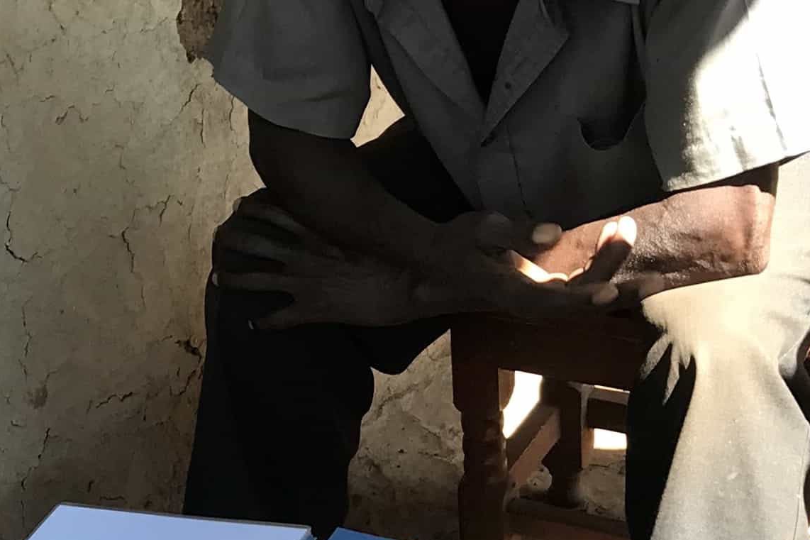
viewer distance to the grey trousers near (677, 407) ... 5.3 feet
camera depth of point (424, 404) ... 7.9 feet
distance from camera to point (716, 484) ... 5.1 feet
point (760, 228) depth ... 5.3 feet
estimated depth of point (47, 407) ... 6.1 feet
